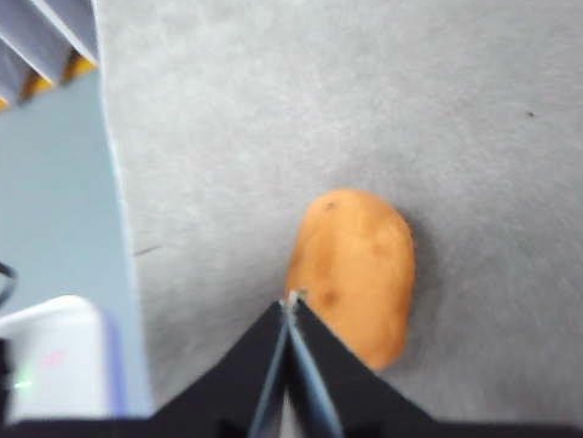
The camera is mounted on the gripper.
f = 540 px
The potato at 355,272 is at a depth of 0.237 m.
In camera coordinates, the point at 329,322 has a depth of 0.235 m.
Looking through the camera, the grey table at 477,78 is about 0.315 m away.
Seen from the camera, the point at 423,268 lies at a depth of 0.282 m.
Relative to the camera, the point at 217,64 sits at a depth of 0.381 m.
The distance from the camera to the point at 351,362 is 0.099 m.
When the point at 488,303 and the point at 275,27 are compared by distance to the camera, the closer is the point at 488,303.
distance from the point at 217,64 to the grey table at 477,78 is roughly 0.175 m
